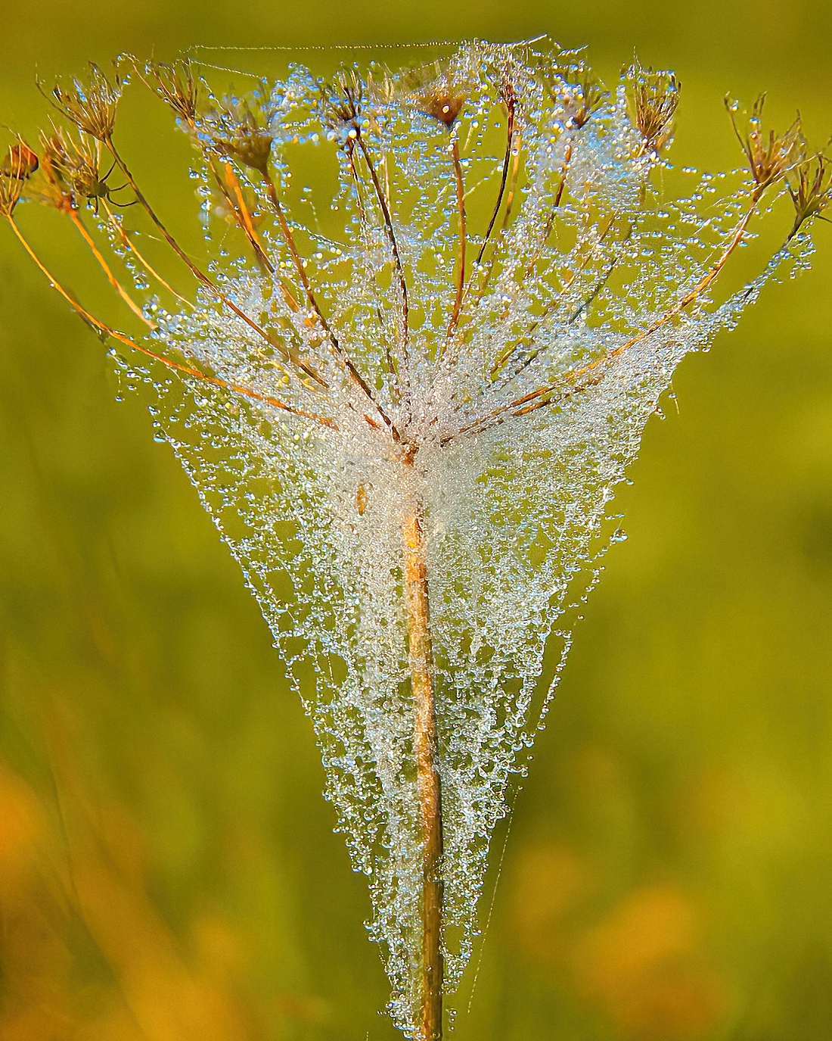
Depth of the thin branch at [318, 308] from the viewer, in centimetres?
The camera is 10.0 centimetres from the thin branch at [318, 308].
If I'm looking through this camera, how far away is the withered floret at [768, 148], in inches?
The camera is 4.0 inches from the withered floret at [768, 148].
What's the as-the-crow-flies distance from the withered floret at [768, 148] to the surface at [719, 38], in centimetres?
It's about 2.7 centimetres.
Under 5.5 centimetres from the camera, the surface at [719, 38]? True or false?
False
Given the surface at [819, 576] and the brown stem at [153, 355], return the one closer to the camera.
Pretty sure it's the brown stem at [153, 355].
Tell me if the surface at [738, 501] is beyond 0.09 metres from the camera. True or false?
True
